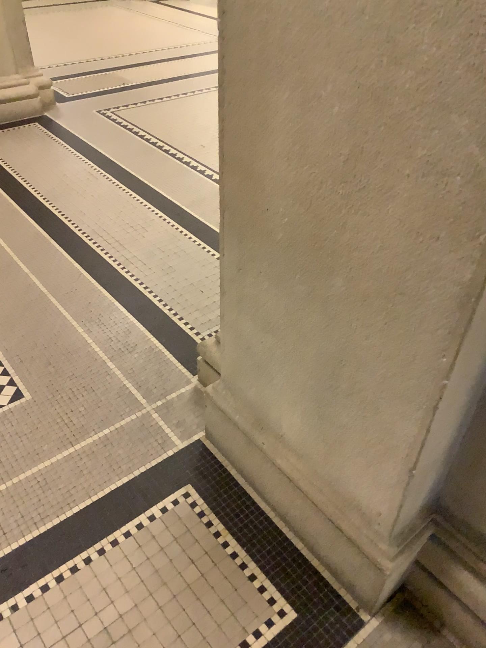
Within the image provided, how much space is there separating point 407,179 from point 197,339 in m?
1.36

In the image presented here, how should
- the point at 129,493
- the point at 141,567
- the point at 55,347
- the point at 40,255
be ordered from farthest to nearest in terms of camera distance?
the point at 40,255
the point at 55,347
the point at 129,493
the point at 141,567

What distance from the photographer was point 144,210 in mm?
2980

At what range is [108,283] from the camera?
2.43 meters

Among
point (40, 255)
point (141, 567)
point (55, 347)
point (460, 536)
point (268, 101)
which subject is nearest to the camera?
point (268, 101)

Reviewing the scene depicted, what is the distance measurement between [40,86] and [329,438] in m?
4.08

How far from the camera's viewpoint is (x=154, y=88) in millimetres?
4805

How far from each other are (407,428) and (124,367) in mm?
1250

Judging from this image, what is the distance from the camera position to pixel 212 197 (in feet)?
10.1

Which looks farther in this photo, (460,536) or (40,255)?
(40,255)

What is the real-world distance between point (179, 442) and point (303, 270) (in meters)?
0.88

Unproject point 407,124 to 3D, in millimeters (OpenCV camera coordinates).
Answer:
(236, -275, 765)

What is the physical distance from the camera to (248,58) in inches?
38.1

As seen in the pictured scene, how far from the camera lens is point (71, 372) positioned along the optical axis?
1.98 meters

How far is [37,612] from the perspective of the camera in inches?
52.1

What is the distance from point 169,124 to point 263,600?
139 inches

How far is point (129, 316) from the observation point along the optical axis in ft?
7.36

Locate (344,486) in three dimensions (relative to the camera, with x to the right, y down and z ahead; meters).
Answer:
(0.24, 0.40, 1.26)

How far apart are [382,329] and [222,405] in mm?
744

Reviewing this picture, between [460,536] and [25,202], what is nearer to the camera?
[460,536]

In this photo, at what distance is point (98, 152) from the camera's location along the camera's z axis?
363cm

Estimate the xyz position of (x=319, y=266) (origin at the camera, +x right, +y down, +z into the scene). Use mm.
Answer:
(150, -100, 1044)

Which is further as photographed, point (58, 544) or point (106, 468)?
point (106, 468)
